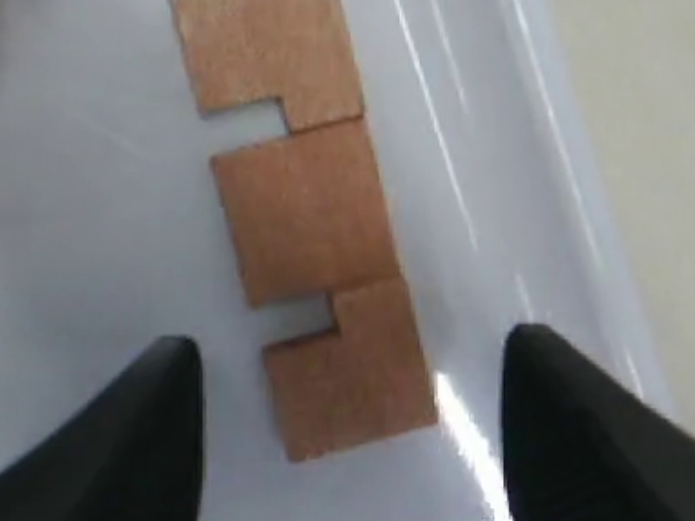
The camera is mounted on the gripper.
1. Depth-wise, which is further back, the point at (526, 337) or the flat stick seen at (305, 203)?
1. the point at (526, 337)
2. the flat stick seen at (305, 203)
2
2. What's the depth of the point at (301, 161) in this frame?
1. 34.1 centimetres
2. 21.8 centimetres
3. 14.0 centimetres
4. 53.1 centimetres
3
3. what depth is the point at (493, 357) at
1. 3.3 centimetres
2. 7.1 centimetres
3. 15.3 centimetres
3
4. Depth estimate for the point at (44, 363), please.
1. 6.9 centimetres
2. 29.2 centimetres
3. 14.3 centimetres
3
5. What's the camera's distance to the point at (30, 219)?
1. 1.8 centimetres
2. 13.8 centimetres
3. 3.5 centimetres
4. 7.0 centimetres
2
